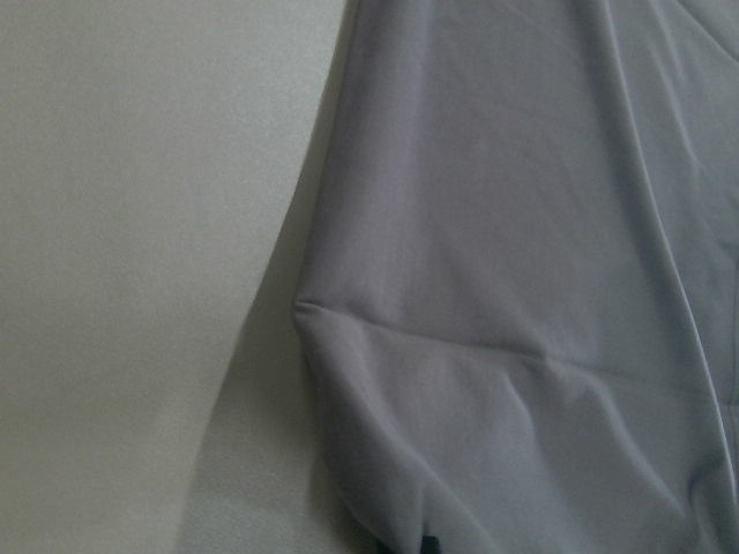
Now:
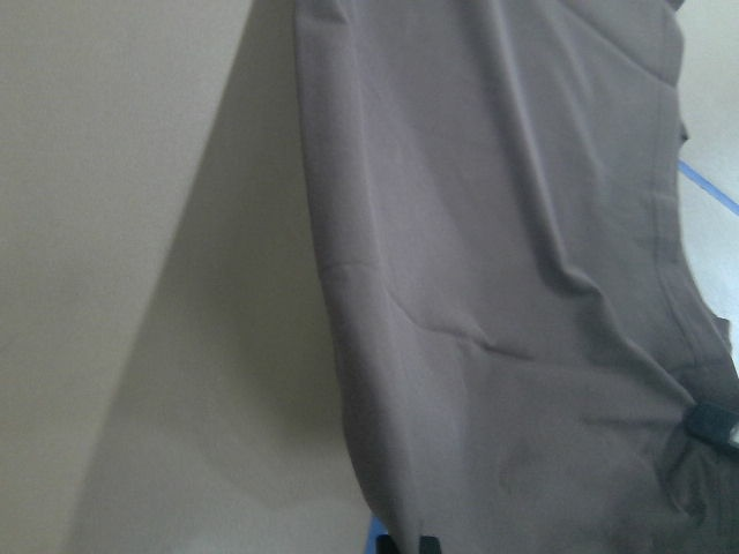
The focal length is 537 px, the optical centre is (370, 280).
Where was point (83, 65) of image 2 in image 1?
out of view
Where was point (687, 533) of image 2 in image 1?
out of view
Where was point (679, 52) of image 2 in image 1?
out of view
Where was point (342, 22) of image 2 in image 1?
out of view
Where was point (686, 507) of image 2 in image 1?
out of view
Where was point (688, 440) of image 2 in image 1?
out of view
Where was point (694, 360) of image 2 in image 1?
out of view
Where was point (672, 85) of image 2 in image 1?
out of view
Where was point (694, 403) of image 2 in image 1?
out of view
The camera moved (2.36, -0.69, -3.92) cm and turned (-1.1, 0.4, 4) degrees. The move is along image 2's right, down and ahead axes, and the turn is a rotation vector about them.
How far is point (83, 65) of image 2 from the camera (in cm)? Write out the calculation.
In image 1: out of view, so can't triangulate
Estimated depth ≈ 20.7 cm
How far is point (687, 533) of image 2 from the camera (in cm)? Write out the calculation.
In image 1: out of view, so can't triangulate
Estimated depth ≈ 31.2 cm
